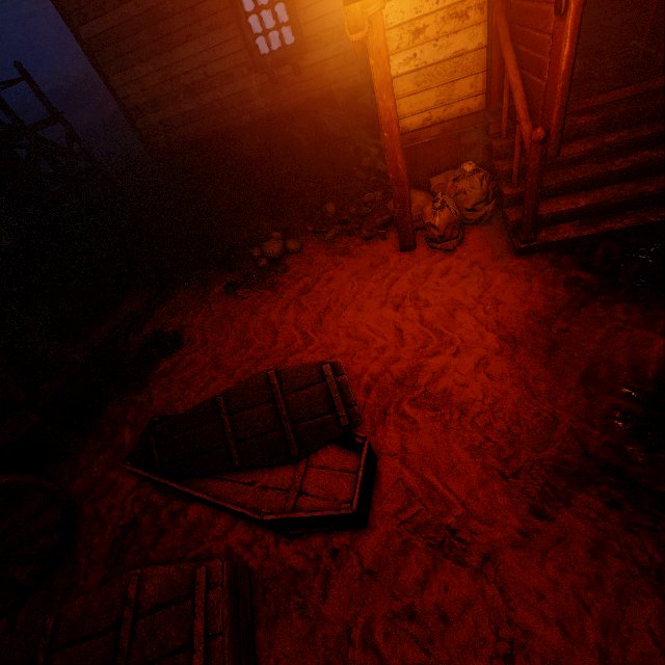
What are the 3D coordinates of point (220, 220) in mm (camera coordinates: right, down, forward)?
(-2111, -2111, 6285)

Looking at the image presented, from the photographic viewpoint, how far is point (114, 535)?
8.75 ft

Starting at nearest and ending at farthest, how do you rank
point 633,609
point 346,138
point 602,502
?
point 633,609 → point 602,502 → point 346,138

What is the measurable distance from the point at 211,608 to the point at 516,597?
1.62 meters

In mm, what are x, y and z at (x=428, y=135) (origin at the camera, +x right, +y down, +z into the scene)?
(1200, -2459, 4152)

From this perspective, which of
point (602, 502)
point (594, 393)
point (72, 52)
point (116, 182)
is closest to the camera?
point (602, 502)

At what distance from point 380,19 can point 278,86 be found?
5.68 meters

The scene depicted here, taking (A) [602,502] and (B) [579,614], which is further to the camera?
(A) [602,502]

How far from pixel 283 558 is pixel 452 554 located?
107 centimetres

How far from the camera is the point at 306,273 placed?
448 centimetres

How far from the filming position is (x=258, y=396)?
8.29 feet

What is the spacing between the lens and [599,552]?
70.1 inches

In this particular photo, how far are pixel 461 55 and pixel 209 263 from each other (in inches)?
170

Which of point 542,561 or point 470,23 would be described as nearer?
point 542,561

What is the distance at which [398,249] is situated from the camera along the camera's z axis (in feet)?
14.0

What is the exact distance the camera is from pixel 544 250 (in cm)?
345

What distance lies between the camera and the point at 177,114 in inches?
309

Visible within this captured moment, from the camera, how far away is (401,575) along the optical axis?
1953 mm

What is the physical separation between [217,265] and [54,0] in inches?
262

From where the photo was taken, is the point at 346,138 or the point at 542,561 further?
the point at 346,138

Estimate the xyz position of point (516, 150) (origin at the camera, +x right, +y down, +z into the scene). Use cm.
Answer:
(182, -180, 329)

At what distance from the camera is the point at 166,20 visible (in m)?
6.66

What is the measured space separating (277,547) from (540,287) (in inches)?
123
